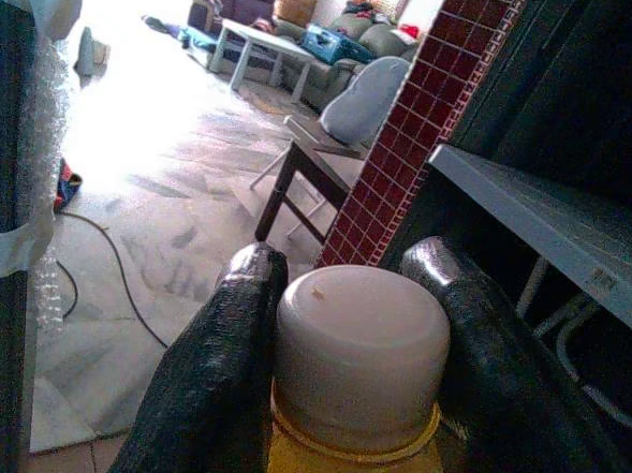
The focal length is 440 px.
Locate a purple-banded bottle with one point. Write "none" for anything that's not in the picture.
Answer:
none
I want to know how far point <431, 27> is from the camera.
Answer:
About 780 mm
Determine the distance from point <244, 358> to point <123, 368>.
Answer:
About 1002 mm
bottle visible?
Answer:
Yes
